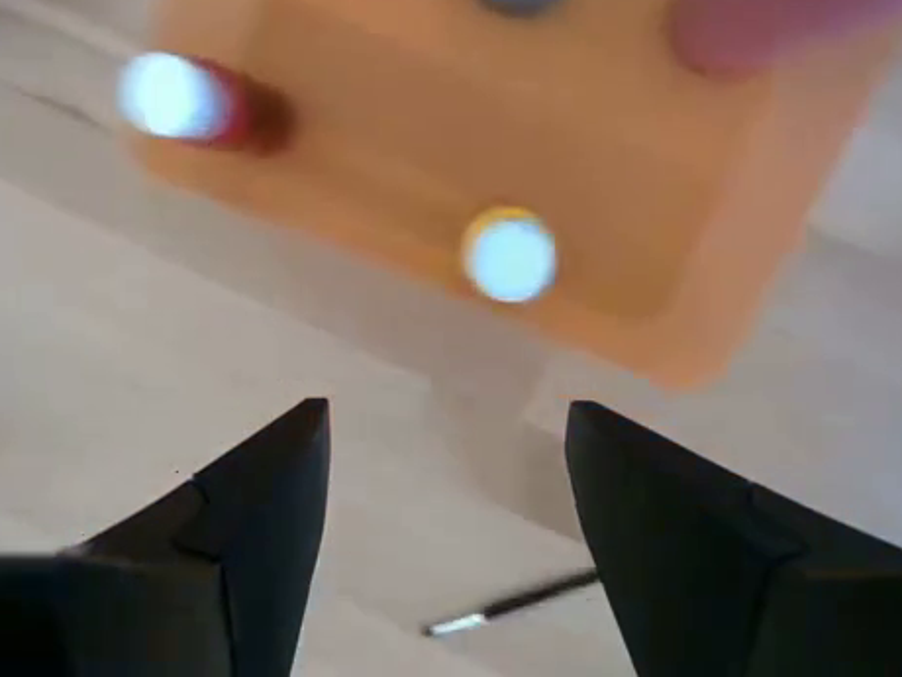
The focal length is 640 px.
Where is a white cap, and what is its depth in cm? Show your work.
Position in the image: (173, 99)
Edges: (167, 135), (180, 58)
Apparent size = √((180 - 167)² + (135 - 58)²) = 78 px
Actual size ≈ 2.6 cm
Distance from the camera = focal length · actual size / apparent size = 640 · 2.6 / 78 = 21.3 cm
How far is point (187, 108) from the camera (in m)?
0.213
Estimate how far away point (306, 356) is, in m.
0.333
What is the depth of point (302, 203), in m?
0.317
